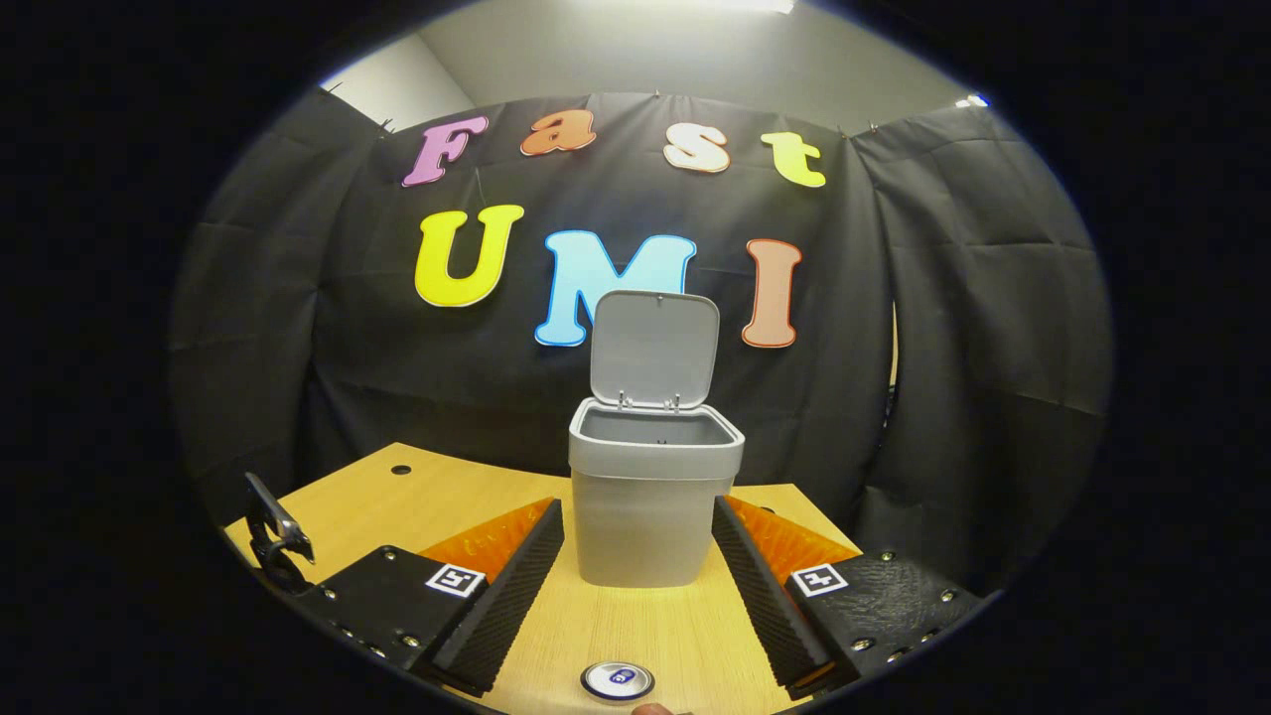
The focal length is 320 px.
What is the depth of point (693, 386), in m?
0.498
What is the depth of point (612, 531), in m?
0.325
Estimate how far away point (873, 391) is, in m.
0.671
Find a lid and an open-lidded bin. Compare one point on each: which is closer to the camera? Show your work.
Lid: at (655, 329), depth ≈ 46.6 cm
Open-lidded bin: at (646, 493), depth ≈ 31.0 cm
Depths: 31.0 < 46.6
Closer to the camera: open-lidded bin
